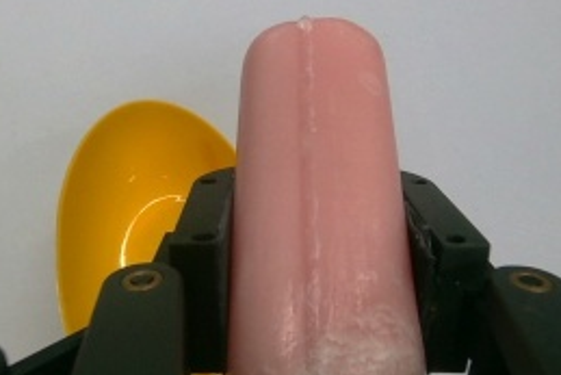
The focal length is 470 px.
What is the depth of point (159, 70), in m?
0.242
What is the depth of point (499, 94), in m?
0.259
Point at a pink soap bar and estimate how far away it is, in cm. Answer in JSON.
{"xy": [325, 341], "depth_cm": 7.4}
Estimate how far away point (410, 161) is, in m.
0.237
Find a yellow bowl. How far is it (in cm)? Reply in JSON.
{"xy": [150, 148], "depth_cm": 17.9}
